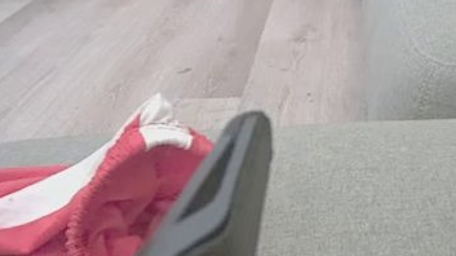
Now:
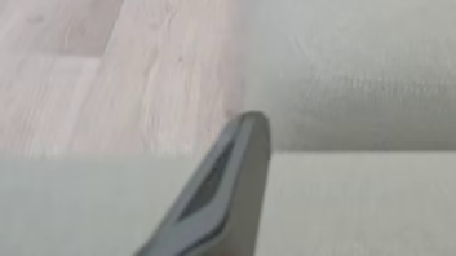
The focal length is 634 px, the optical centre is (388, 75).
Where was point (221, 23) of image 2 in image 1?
[344, 63]
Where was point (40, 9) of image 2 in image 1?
[187, 62]
